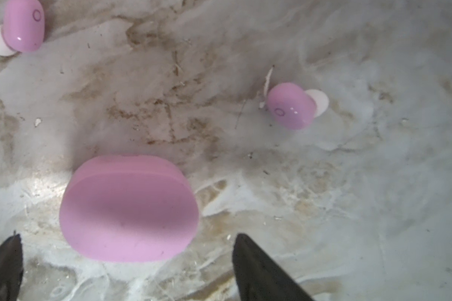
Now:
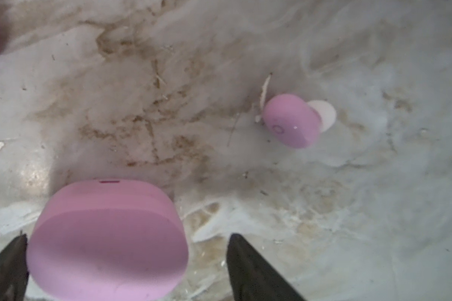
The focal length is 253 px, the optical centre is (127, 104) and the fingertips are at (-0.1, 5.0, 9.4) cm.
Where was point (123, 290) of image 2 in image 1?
[142, 246]
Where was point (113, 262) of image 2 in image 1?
[135, 221]
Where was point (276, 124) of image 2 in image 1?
[278, 107]
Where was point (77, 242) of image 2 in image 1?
[102, 202]
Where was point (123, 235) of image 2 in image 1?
[145, 197]
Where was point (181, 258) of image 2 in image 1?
[193, 220]
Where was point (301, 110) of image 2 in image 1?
[300, 96]
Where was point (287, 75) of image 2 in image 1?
[287, 68]
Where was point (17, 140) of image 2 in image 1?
[52, 118]
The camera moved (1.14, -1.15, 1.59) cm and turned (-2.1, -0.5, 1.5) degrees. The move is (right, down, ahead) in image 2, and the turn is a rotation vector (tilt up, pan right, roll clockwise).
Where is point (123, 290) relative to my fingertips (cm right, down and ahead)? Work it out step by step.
Match in image 1: (142, 246)
Lens distortion: small
Without the rotation = (142, 246) rotated by (2.1, 0.5, -1.5) degrees = (147, 234)
Disparity in y = 234 − 290 = -56 px
Pixels from centre = 234 − 104 = 130 px
Depth = (focal length × move down − pixels from centre × move ahead) / disparity = (253 × (-1.15) − 130 × 1.59) / (-56) = (-290.95 − 206.7) / (-56) = -497.65 / (-56) = 8.9 cm
Right of the camera ≈ -0.1 cm
Down from the camera ≈ 6.1 cm
From the fingertips = (right, down, depth) − fingertips = (-0.1, 6.1, 8.9) − (-0.1, 5.0, 9.4) = (0.0, 1.1, -0.5) cm
Between the fingers? yes
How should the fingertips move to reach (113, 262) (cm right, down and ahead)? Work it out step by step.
Match in image 1: (135, 221)
Lens distortion: small
Without the rotation = (135, 221) rotated by (2.1, 0.5, -1.5) degrees = (140, 210)
Disparity in y = 210 − 262 = -52 px
Pixels from centre = 210 − 104 = 106 px
Depth = (focal length × move down − pixels from centre × move ahead) / disparity = (253 × (-1.15) − 106 × 1.59) / (-52) = (-290.95 − 168.54) / (-52) = -459.49 / (-52) = 8.8 cm
Right of the camera ≈ -0.5 cm
Down from the camera ≈ 5.2 cm
From the fingertips = (right, down, depth) − fingertips = (-0.5, 5.2, 8.8) − (-0.1, 5.0, 9.4) = (-0.4, 0.2, -0.6) cm
Between the fingers? yes
